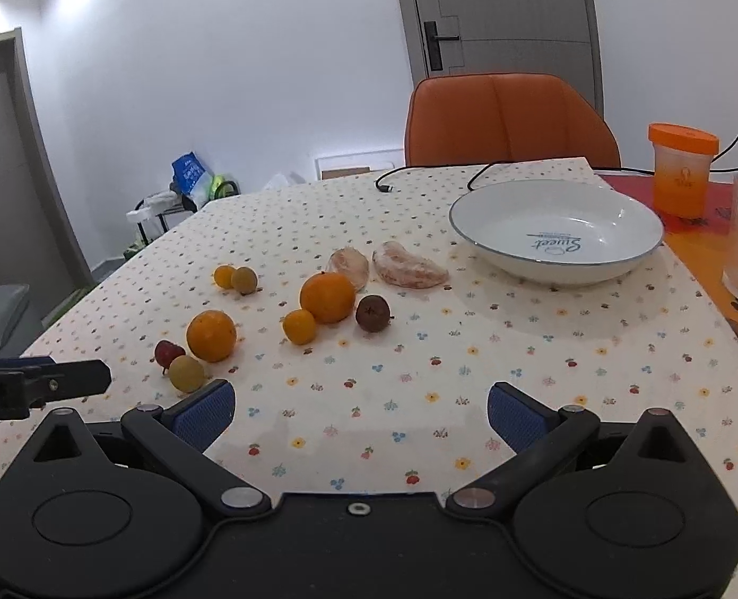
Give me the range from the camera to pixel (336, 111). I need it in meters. 1.759
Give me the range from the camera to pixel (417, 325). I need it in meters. 0.293
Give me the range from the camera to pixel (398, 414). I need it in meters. 0.223
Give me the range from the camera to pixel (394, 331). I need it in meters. 0.291
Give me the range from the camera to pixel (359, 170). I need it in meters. 1.836
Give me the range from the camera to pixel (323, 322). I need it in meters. 0.304
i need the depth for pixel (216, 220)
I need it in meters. 0.613
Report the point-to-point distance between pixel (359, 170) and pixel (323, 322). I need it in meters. 1.659
